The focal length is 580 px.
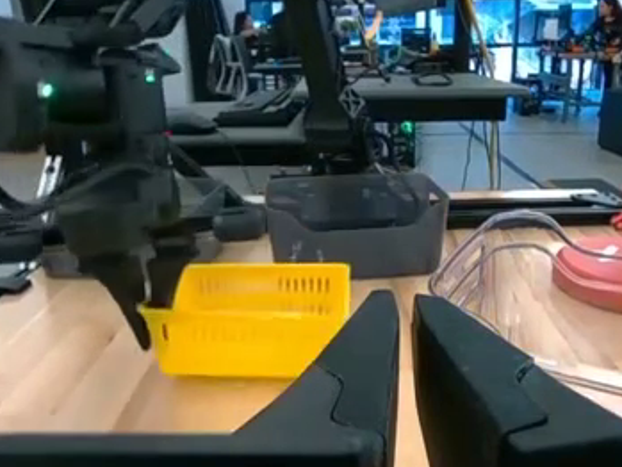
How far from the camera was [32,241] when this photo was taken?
41.0 centimetres

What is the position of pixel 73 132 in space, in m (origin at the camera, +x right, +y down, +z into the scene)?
(-0.151, -0.065, 0.381)

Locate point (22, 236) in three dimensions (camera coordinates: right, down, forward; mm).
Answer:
(-196, 1, 411)

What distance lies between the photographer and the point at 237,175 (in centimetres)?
113.3

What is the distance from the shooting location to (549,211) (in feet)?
2.52

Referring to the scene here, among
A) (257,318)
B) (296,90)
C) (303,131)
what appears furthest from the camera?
(296,90)

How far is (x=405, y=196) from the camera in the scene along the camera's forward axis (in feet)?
2.13

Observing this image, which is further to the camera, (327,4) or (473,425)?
(327,4)

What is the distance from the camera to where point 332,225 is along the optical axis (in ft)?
2.10

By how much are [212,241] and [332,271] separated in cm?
24.5

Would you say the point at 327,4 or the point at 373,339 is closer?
the point at 373,339

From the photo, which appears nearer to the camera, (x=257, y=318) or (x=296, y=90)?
(x=257, y=318)

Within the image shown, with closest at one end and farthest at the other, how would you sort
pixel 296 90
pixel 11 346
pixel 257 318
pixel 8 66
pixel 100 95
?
pixel 8 66
pixel 100 95
pixel 257 318
pixel 11 346
pixel 296 90

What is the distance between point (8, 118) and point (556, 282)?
1.641 ft

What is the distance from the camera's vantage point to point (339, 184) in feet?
2.14

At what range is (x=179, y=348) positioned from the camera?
17.39 inches

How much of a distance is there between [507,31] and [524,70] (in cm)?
38.6

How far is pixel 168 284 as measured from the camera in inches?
17.03

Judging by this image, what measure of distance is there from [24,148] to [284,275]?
0.780ft

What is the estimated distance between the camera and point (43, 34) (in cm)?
34.5

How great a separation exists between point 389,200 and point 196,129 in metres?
0.60

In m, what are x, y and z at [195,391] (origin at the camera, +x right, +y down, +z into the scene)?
(-0.085, 0.116, 0.441)

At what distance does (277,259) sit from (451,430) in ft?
1.72
